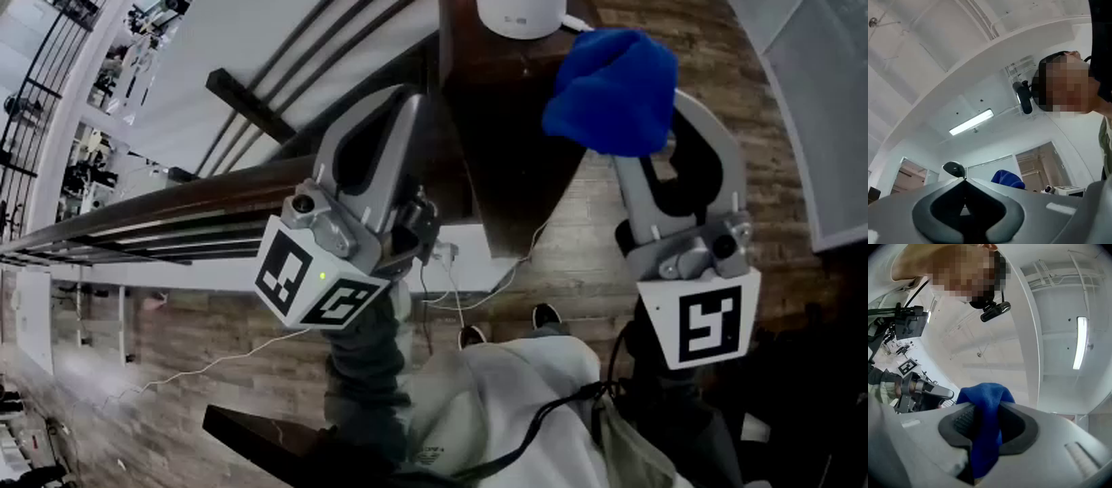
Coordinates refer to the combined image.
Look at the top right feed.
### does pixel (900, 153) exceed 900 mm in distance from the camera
yes

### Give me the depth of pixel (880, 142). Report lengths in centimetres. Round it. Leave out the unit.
206

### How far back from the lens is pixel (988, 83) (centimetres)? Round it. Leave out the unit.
234

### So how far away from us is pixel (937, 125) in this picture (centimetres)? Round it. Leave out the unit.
290

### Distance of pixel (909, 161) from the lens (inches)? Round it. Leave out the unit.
73

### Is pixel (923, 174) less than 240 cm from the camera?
no

